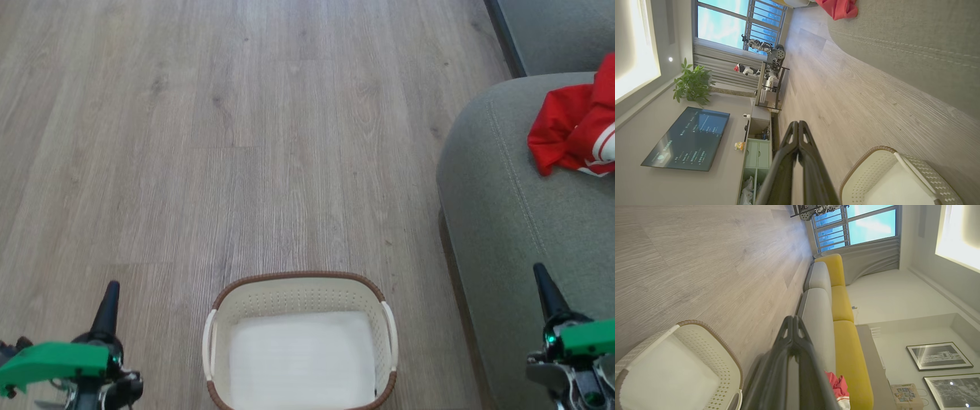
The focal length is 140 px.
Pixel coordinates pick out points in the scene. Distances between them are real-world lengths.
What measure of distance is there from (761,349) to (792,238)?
5.566 ft

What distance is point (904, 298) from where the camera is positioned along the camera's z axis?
102.88 inches

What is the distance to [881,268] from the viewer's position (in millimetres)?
3600

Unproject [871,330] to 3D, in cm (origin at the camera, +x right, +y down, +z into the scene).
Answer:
(130.2, 47.3, 236.3)

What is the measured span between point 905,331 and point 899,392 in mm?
1201

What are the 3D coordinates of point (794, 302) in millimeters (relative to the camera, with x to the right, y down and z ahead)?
(-20, -12, 1638)

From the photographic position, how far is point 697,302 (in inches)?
20.39

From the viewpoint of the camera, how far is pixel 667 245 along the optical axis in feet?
1.453

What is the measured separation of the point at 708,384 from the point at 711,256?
1.680 feet

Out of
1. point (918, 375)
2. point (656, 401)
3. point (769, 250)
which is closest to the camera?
point (656, 401)

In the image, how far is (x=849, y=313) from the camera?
2.220m

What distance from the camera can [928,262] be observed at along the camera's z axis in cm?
285.2

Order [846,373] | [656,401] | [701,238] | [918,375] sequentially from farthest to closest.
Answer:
1. [918,375]
2. [846,373]
3. [701,238]
4. [656,401]

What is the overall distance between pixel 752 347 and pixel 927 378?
88.12 inches

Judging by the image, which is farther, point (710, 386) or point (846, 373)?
point (846, 373)

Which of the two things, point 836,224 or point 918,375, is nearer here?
point 918,375

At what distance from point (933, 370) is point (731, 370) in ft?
8.158

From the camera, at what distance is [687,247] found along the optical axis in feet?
1.673

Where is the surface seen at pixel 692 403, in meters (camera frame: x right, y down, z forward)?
(-0.304, 0.299, 0.392)

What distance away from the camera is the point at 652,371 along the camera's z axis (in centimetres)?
31.8

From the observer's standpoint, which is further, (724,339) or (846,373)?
(846,373)

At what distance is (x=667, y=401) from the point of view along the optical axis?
1.108 ft

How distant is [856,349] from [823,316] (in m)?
0.639
